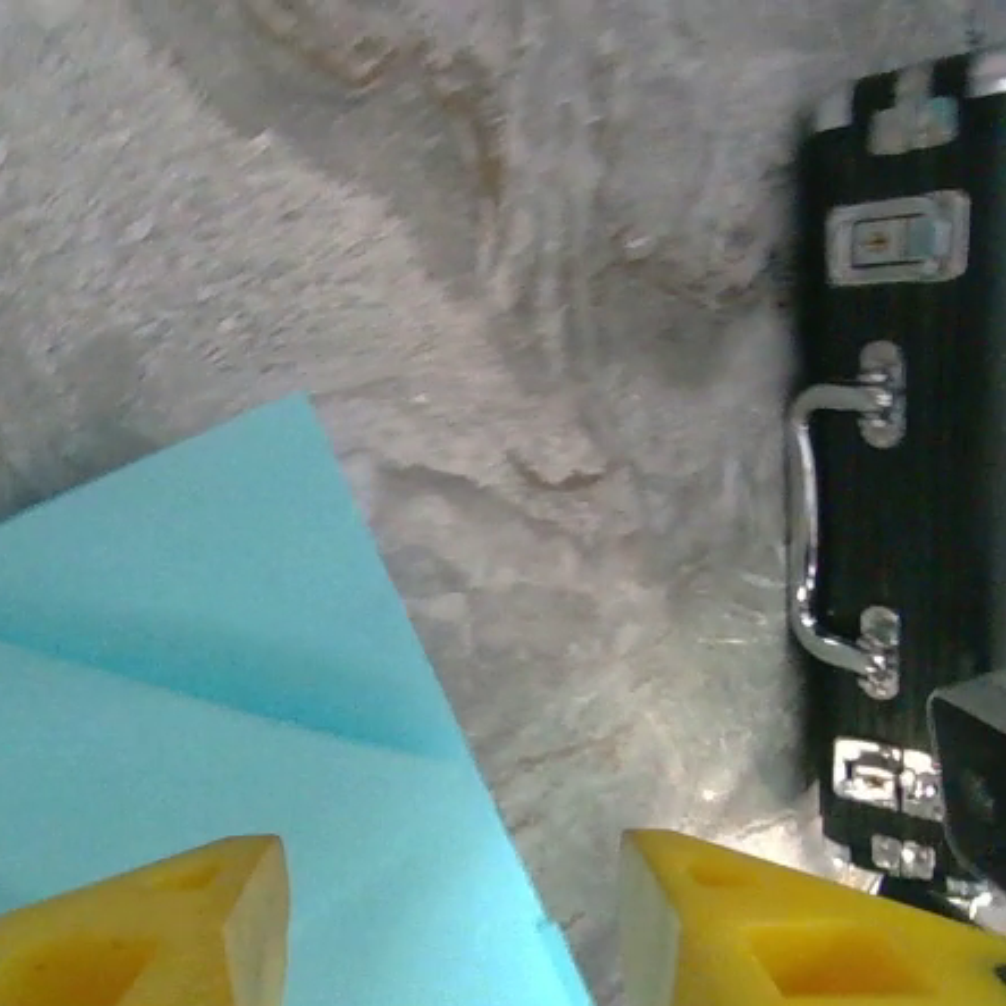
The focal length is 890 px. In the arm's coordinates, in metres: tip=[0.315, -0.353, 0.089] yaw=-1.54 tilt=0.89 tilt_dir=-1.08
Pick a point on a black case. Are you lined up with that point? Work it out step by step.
Black case: at (948, 296)
Where the gripper would land if it went straight down: (129, 744)
Error right in the picture ≈ 0.252 m
Error up in the picture ≈ 0.094 m
Picture right, in the arm's axes = (cos(yaw), sin(yaw)) = (cos(-1.54), sin(-1.54)) = (0.031, -1.000)
Picture up, in the arm's axes = (-sin(yaw), cos(yaw)) = (1.000, 0.031)
Move = error right × picture right + error up × picture up = 0.252 × (0.031, -1.000) + 0.094 × (1.000, 0.031) = (0.102, -0.249) m
New position = tip + move = (0.315, -0.353) + (0.102, -0.249) = (0.417, -0.602) m
Length of the move = √(0.102² + (-0.249)²) = 0.269 m
Lined up (within 0.02 m)? 0.269 ≥ 0.02, so no
